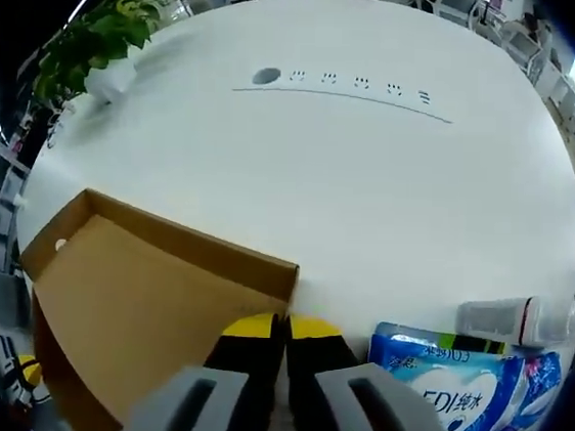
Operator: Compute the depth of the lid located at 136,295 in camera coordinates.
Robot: around 0.152 m
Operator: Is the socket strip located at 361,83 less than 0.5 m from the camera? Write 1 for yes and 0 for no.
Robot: 1
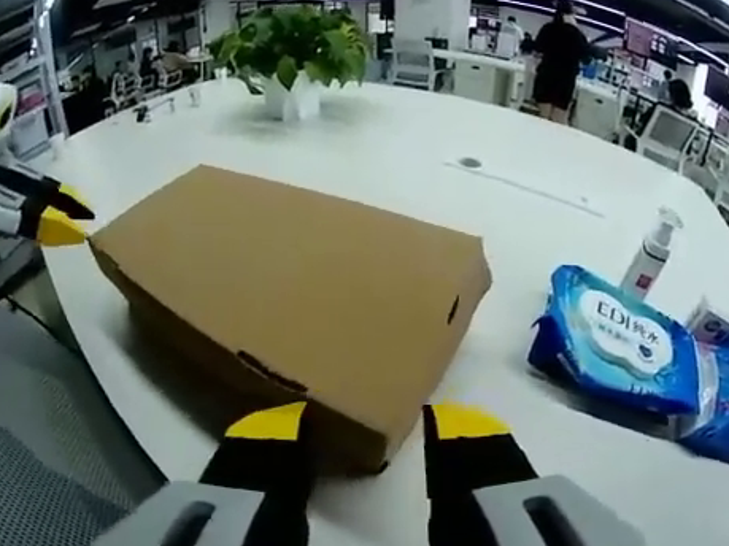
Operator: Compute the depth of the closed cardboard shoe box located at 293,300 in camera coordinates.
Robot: around 0.176 m
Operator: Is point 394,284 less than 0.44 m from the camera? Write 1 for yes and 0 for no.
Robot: 1
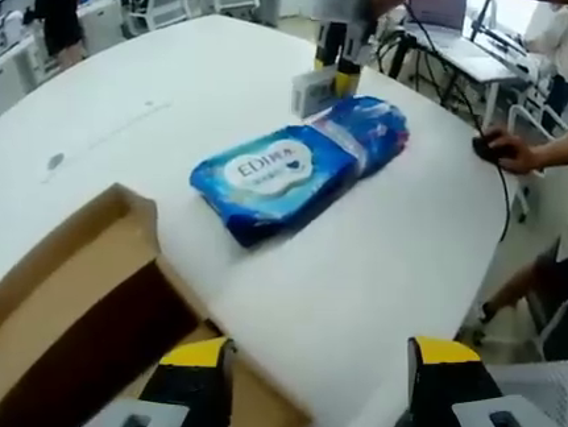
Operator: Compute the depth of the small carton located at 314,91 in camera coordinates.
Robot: around 0.349 m
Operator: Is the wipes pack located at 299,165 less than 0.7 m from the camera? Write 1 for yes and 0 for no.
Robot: 1
